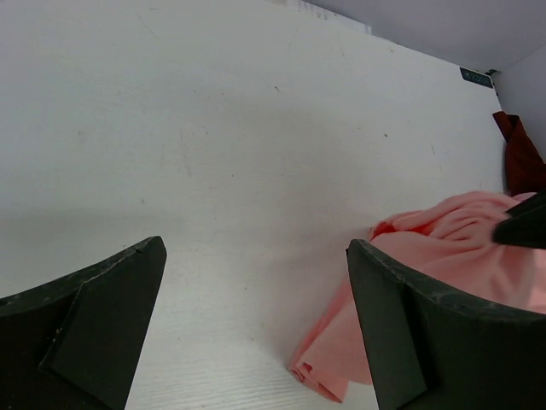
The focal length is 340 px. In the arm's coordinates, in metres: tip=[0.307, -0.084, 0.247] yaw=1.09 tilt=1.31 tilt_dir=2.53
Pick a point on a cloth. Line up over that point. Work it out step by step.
Cloth: at (442, 241)
Going straight down, the gripper lands at: (164, 302)
Error right in the picture ≈ 0.165 m
Error up in the picture ≈ 0.031 m
Picture right, in the arm's axes = (cos(yaw), sin(yaw)) = (cos(1.09), sin(1.09)) = (0.462, 0.887)
Picture up, in the arm's axes = (-sin(yaw), cos(yaw)) = (-0.887, 0.462)
Move = error right × picture right + error up × picture up = 0.165 × (0.462, 0.887) + 0.031 × (-0.887, 0.462) = (0.049, 0.161) m
New position = tip + move = (0.307, -0.084) + (0.049, 0.161) = (0.356, 0.077) m
Length of the move = √(0.049² + 0.161²) = 0.168 m
Lined up already (within 0.02 m)? 0.168 ≥ 0.02, so no
